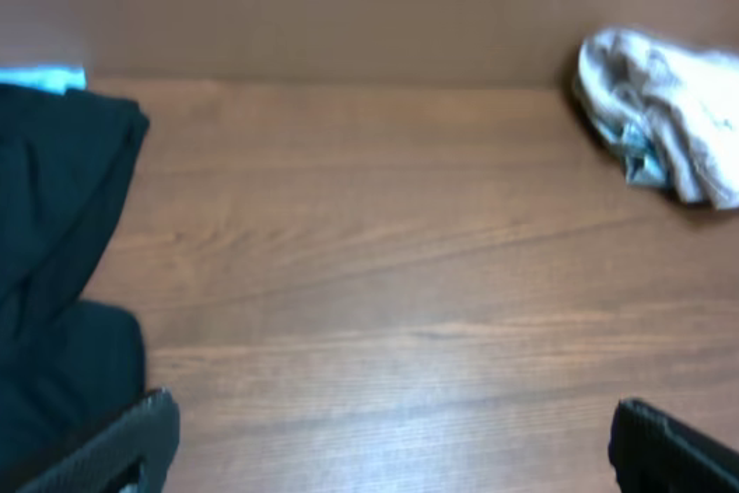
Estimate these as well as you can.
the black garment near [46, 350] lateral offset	left by 27.0 centimetres
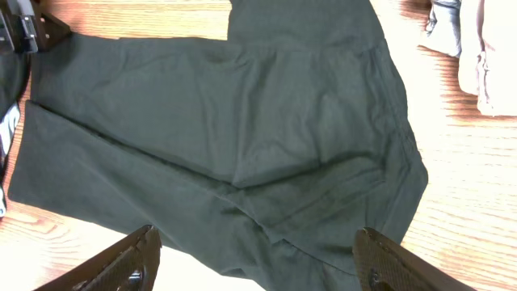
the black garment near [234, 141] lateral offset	left by 3.1 centimetres
